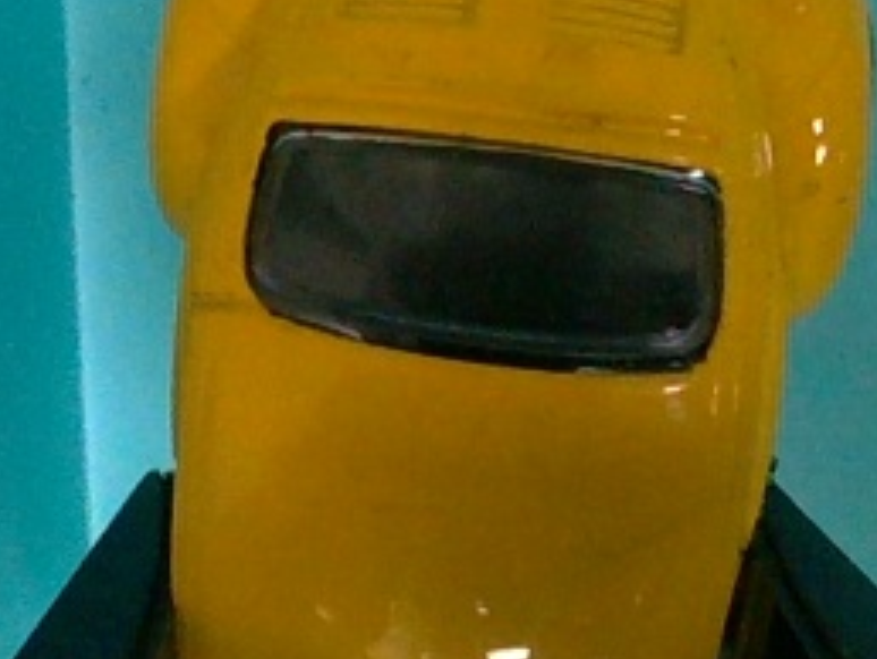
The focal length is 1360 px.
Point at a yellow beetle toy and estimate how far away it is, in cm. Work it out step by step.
Position in the image: (457, 551)
Endpoints: (178, 337), (786, 337)
Size in the image = 786 - 178 = 608 px
Real size ≈ 3.5 cm
Depth = focal length × real size / size in the image = 1360 × 3.5 / 608 = 7.8 cm
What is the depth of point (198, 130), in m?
0.088
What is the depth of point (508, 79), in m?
0.076
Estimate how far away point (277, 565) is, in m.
0.079
